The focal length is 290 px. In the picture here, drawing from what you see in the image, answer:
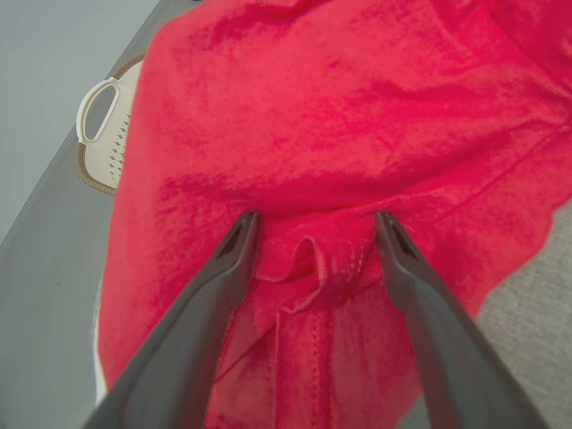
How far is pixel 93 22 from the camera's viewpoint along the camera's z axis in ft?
1.758

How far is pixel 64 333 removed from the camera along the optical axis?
0.483 m

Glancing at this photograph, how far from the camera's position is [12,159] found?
1.739ft

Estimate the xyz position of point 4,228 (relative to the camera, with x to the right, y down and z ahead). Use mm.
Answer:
(-538, 27, 574)

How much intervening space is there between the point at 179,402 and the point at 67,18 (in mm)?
680

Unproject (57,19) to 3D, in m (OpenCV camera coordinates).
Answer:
(-0.385, -0.327, 0.486)

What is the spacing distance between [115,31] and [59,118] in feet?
0.669

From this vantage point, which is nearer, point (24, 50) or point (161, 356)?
point (161, 356)

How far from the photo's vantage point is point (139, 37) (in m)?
0.644

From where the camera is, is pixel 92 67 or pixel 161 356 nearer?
pixel 161 356

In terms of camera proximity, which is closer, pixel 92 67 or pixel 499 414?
pixel 499 414

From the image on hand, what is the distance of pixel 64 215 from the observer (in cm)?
54.7

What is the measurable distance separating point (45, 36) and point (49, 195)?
0.912 feet

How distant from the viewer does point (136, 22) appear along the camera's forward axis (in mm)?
605

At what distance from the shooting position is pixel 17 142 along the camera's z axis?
0.517 metres

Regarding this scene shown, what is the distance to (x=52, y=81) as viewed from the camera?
517 mm

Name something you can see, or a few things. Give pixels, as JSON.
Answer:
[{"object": "white perforated basket", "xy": [105, 143]}]

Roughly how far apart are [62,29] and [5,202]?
1.098 ft
